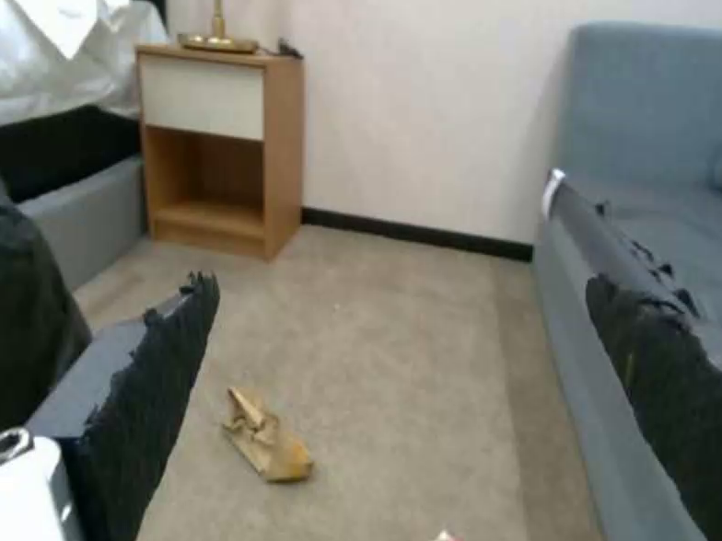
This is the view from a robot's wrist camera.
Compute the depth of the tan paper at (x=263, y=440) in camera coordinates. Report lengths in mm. 711 millimetres.
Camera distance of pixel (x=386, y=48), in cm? 146.9 centimetres.
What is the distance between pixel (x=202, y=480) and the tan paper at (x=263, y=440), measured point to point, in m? 0.106 metres.
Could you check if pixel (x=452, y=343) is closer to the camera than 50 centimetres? No.
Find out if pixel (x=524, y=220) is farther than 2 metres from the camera No.
